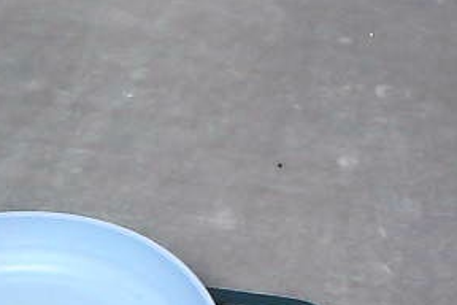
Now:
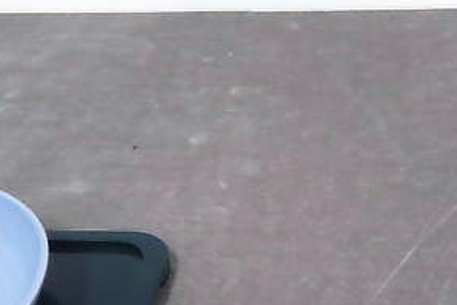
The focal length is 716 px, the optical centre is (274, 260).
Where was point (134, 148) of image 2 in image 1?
[279, 167]
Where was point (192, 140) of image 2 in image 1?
[342, 162]
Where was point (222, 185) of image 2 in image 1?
[382, 232]
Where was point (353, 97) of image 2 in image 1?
out of view
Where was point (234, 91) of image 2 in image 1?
[380, 91]
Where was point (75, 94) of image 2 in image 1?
[207, 80]
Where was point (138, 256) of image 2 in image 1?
out of view
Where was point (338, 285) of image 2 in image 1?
out of view
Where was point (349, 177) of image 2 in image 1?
out of view
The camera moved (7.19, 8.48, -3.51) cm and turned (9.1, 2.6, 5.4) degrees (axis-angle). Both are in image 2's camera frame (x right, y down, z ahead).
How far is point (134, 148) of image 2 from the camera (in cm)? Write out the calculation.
In image 1: (279, 167)
Lens distortion: small
Corrected for the turn = (279, 167) rotated by (-9.1, -2.6, -5.4) degrees = (243, 283)
Parallax in y = 283 - 148 = 135 px
Pixels from centre = 283 - 260 = 23 px
Depth = (focal length * move down - pixels from centre * move ahead) / parallax = (716 * 8.48 - 23 * (-3.51)) / 135 = (6071.68 - (-80.73)) / 135 = 6152.41 / 135 = 45.6 cm
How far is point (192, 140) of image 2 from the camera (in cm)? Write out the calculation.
In image 1: (342, 162)
Lens distortion: small
Corrected for the turn = (342, 162) rotated by (-9.1, -2.6, -5.4) degrees = (305, 272)
Parallax in y = 272 - 140 = 132 px
Pixels from centre = 272 - 260 = 12 px
Depth = (focal length * move down - pixels from centre * move ahead) / parallax = (716 * 8.48 - 12 * (-3.51)) / 132 = (6071.68 - (-42.12)) / 132 = 6113.8 / 132 = 46.3 cm
